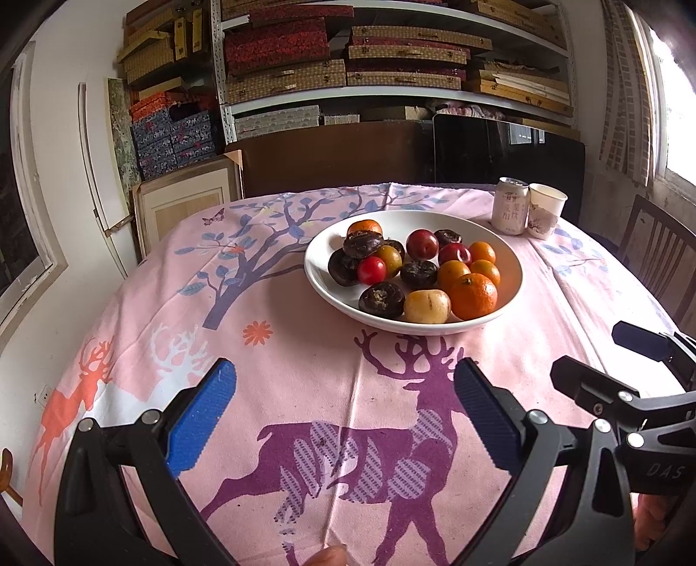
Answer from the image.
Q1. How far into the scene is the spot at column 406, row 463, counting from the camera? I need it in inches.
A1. 6 inches.

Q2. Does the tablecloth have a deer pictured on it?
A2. Yes, there is a deer pictured on the tablecloth.

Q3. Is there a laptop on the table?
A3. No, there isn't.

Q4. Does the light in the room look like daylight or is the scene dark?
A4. It looks like daylight.

